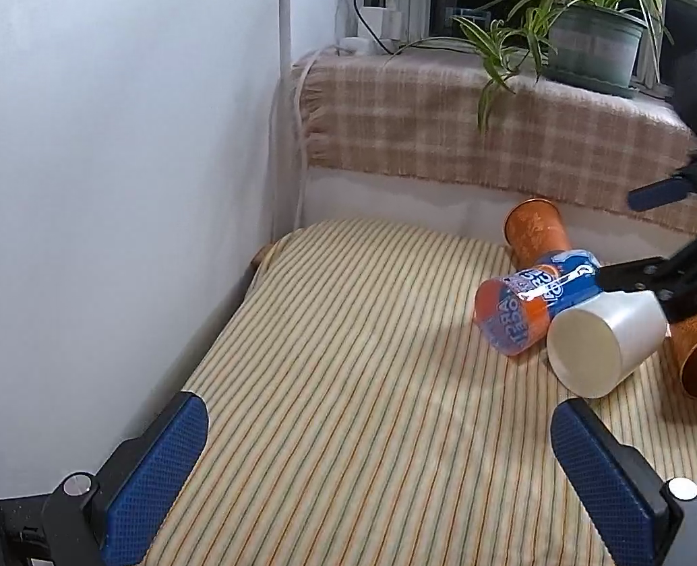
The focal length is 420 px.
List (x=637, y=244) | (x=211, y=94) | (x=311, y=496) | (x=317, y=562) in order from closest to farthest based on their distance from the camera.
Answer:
1. (x=317, y=562)
2. (x=311, y=496)
3. (x=211, y=94)
4. (x=637, y=244)

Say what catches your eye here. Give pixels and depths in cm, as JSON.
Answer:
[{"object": "white wall", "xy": [37, 125], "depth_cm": 19.2}, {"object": "potted plant", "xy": [590, 38], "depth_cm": 39.8}]

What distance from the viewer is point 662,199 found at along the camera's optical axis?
23.8cm

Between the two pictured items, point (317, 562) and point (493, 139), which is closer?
point (317, 562)

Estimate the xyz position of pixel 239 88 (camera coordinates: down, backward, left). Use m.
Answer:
(-0.204, -0.394, 0.117)

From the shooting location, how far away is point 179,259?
0.368 meters

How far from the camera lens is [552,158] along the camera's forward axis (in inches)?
16.46

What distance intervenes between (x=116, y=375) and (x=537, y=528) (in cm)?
33.3

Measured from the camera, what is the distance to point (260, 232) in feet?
1.663

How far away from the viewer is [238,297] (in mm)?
480

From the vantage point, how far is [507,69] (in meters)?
0.361

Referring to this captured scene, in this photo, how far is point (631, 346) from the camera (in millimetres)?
248

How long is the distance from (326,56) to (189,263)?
1.017 feet

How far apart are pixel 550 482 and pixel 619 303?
145 millimetres

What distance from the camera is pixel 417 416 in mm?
281

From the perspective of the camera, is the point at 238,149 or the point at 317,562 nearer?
the point at 317,562

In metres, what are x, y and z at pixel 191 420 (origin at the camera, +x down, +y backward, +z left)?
(0.037, -0.103, 0.043)

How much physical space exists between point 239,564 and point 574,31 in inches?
25.23
